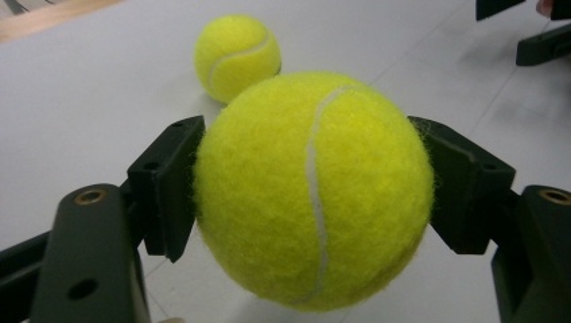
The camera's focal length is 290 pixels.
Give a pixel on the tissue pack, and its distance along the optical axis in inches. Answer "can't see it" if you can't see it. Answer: can't see it
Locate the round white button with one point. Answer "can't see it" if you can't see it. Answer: can't see it
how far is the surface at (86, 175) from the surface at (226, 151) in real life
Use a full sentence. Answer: Taking depth into account, the surface at (226, 151) and the surface at (86, 175) are 6.7 inches apart.
